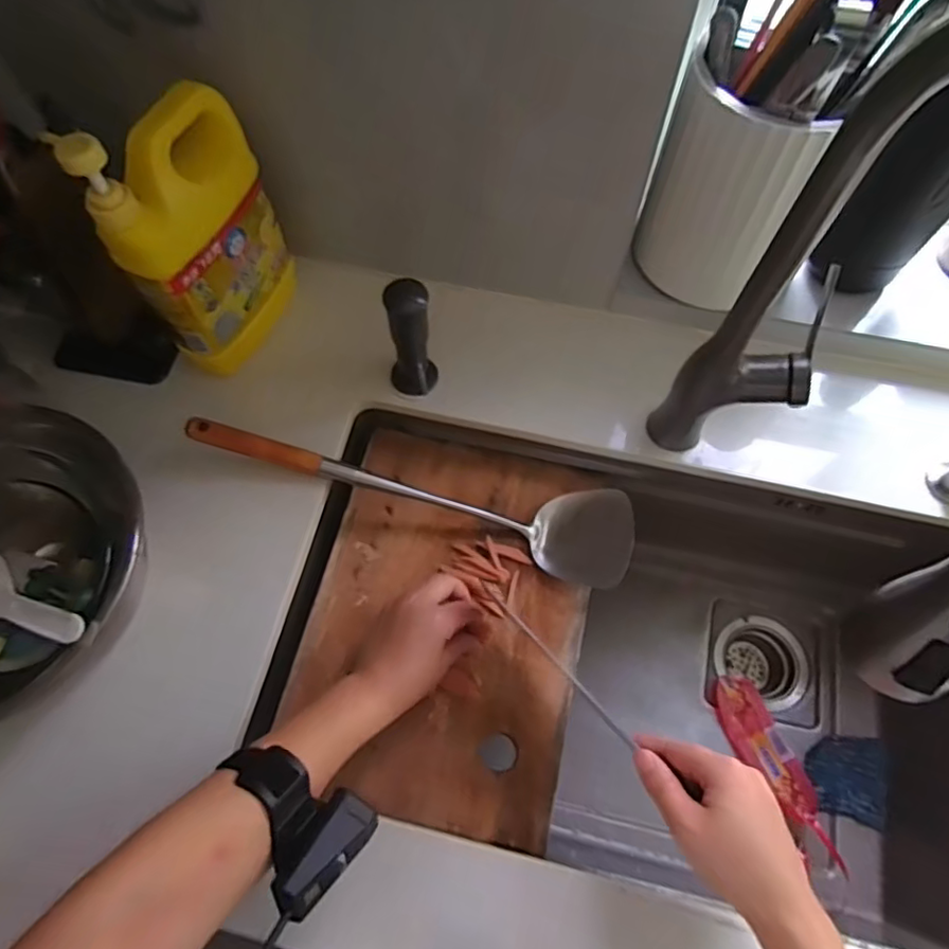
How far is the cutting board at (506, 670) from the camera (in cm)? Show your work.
Edges: (487, 450), (408, 823)
Physical size ≈ 35.5 cm
Size in the image = √((487 − 408)² + (823 − 450)²) = 381 px
Focal length ≈ 630 px
Depth = focal length × physical size / size in the image = 630 × 35.5 / 381 = 58.7 cm
